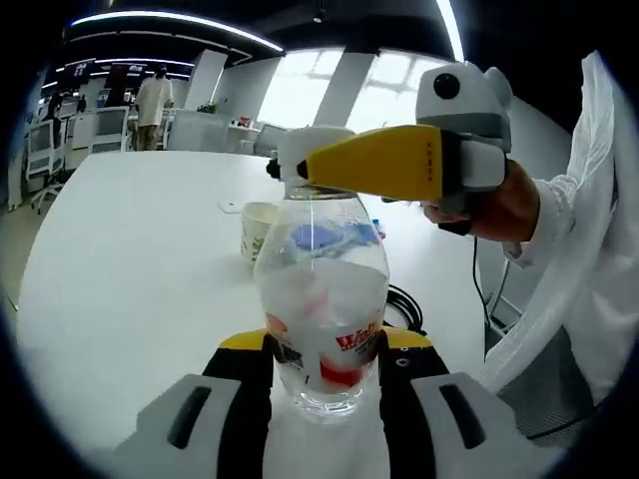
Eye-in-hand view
Input: Compared with the spot at pixel (212, 324), is the spot at pixel (476, 146) closer to the camera?
A: Yes
B: No
Output: A
Input: Distance of the spot at pixel (336, 98) from the lens?
A: 2738 mm
B: 4808 mm
Output: A
Input: depth of the spot at pixel (440, 346)
A: 537 mm
B: 136 mm
C: 68 mm
D: 270 mm
Output: D
Input: Which would the camera see as farther away: the spot at pixel (327, 166) or the spot at pixel (181, 246)?
A: the spot at pixel (327, 166)
B: the spot at pixel (181, 246)
Output: B
Input: Distance of the spot at pixel (371, 316) from the lens?
A: 42 mm
B: 160 mm
C: 82 mm
Output: C
Input: What is the distance between the spot at pixel (476, 146) and the spot at pixel (212, 324), measured point to point?
A: 630 mm
B: 260 mm
C: 405 mm
Output: B
